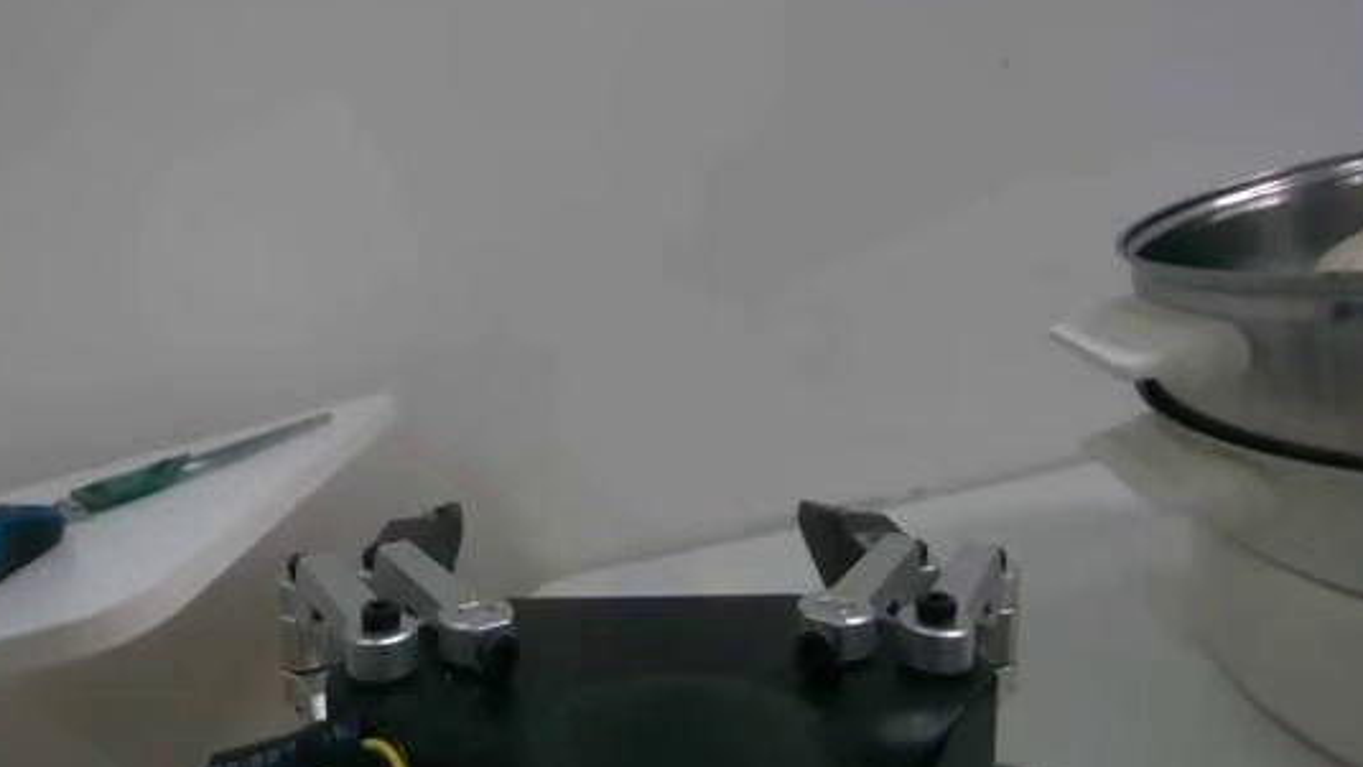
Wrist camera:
What is the maximum extent of the handle at (1150, 340)? Tell me briefly.
Approximately 7.5 cm.

What is the depth value of the handle at (1150, 340)? Tell me briefly.
Maybe 33.7 cm.

